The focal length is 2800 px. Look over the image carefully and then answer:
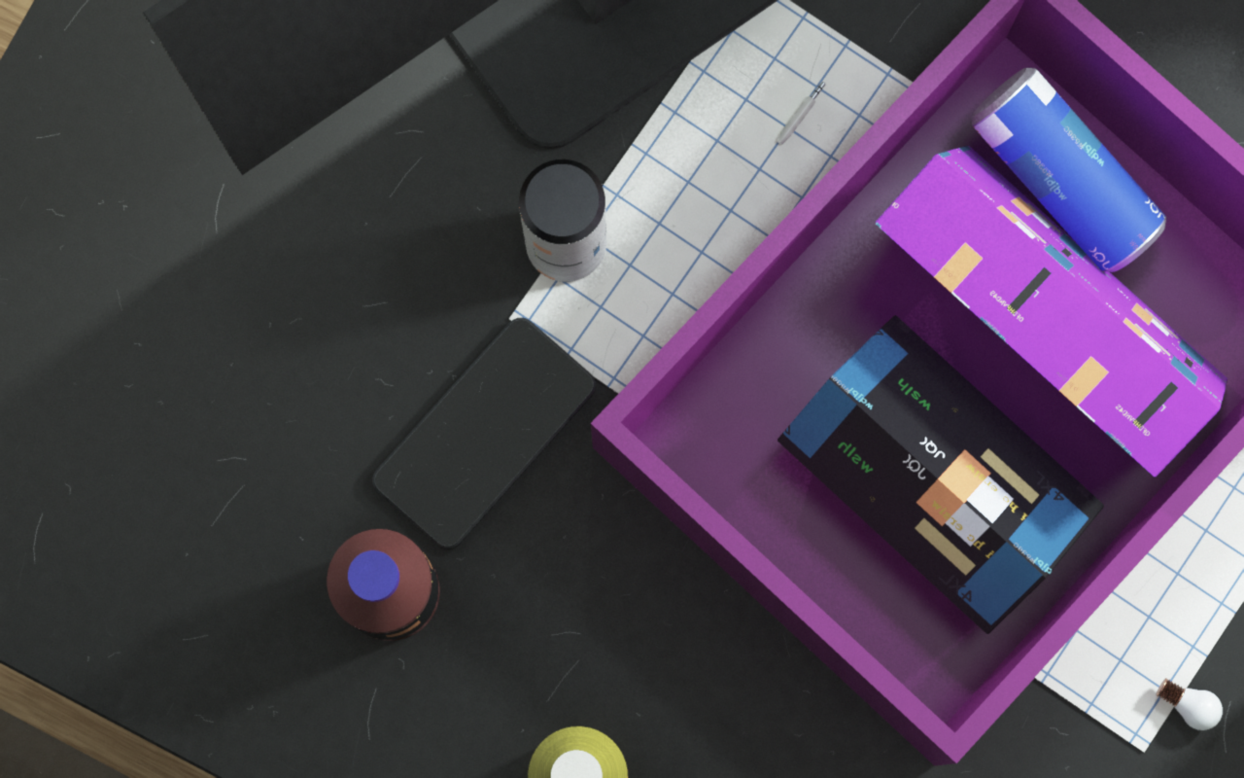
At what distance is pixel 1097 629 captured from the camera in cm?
180.5

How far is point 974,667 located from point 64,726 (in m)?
0.99

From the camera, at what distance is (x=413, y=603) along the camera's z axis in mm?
1712

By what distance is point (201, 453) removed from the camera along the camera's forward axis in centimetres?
182.4

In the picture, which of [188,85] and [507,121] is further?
[507,121]

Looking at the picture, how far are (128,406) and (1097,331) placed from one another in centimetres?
62.7

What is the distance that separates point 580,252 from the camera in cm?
174.6

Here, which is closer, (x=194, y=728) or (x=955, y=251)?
(x=955, y=251)

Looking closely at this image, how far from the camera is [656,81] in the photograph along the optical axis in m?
1.85

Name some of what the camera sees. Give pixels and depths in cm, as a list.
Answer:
- bulb (1192, 704): 177.6 cm
- plug (799, 115): 184.7 cm

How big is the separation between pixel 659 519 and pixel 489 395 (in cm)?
13.7

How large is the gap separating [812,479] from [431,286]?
280 millimetres

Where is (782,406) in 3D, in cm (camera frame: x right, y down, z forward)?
(10.5, 1.2, 182.6)

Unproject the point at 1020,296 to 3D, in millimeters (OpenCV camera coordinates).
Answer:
(239, -56, 1678)

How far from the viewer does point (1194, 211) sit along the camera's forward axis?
6.052 feet

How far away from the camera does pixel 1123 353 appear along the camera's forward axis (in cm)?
166.7

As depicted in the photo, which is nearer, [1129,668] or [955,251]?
[955,251]

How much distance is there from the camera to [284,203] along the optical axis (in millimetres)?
1848
